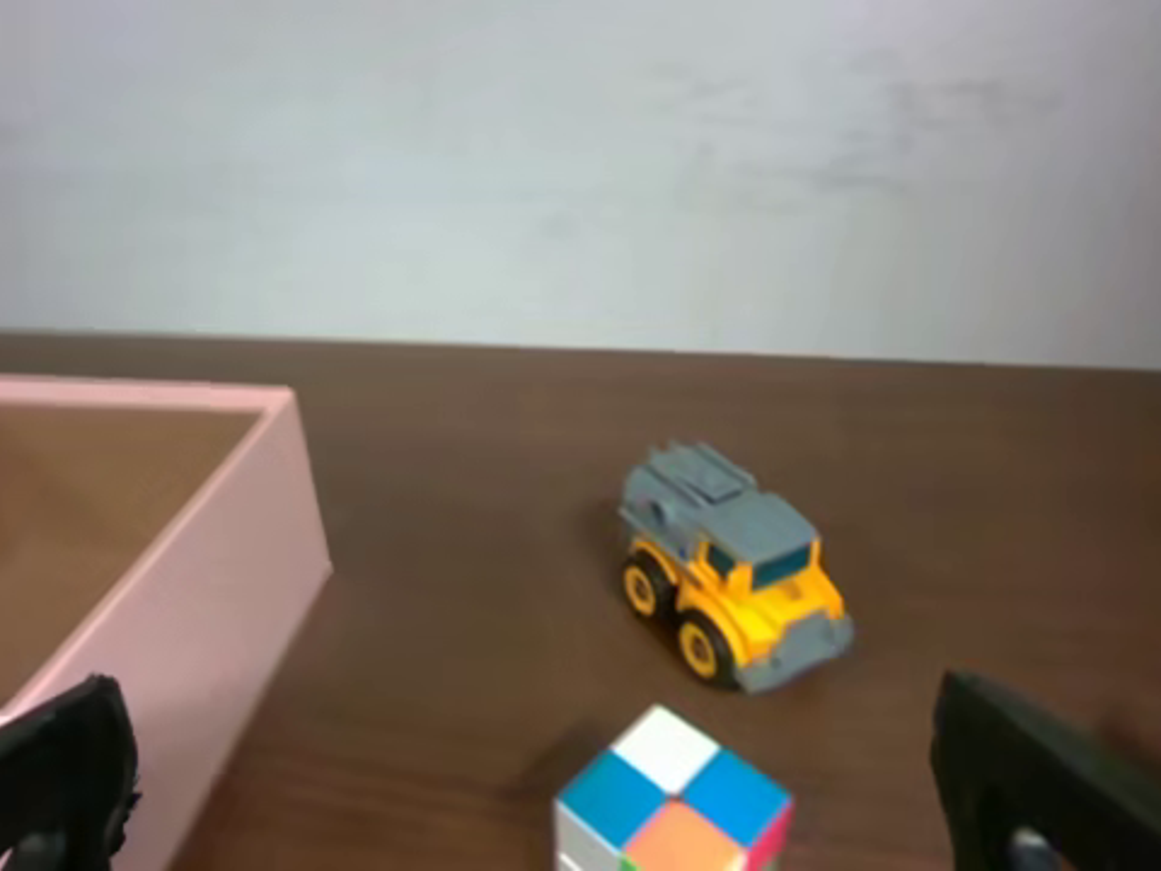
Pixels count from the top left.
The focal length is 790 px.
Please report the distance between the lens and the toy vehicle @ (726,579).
309 mm.

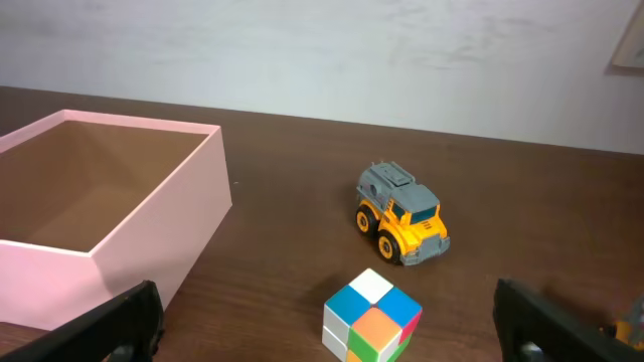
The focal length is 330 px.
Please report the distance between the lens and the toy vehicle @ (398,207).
306 mm.

